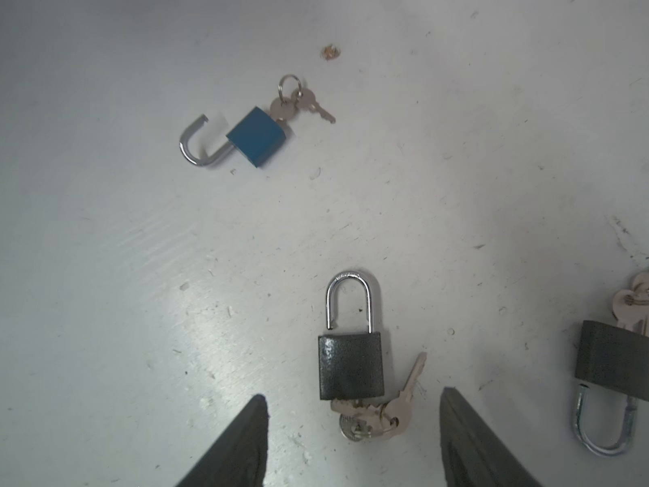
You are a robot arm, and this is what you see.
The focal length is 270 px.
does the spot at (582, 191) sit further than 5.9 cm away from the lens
yes

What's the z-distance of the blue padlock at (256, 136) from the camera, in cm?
16 cm

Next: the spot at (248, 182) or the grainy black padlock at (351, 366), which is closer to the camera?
the grainy black padlock at (351, 366)

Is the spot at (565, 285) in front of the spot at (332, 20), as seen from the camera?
yes

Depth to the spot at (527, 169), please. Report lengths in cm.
15 cm

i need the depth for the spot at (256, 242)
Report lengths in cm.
16 cm

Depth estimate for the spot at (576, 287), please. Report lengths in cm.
13 cm

